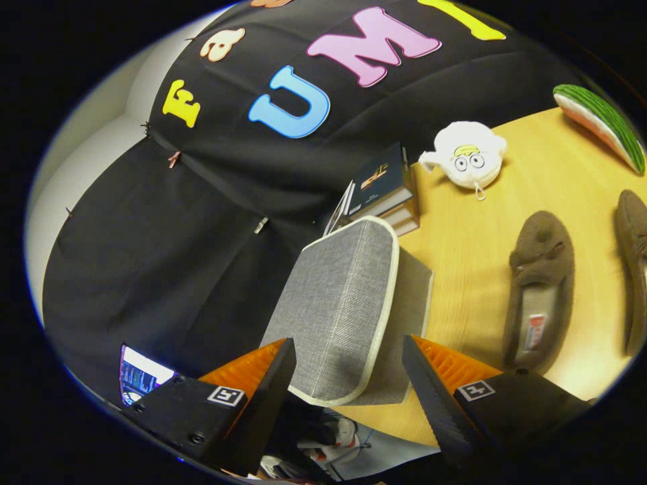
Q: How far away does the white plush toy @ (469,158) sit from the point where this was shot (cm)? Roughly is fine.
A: 33 cm
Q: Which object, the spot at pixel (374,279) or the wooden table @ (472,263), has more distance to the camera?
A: the wooden table @ (472,263)
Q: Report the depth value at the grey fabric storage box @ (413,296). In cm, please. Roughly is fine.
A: 31 cm
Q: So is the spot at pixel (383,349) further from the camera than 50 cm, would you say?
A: no
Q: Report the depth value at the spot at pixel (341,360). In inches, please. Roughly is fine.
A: 8 in
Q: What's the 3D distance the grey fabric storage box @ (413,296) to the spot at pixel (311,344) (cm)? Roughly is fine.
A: 18 cm
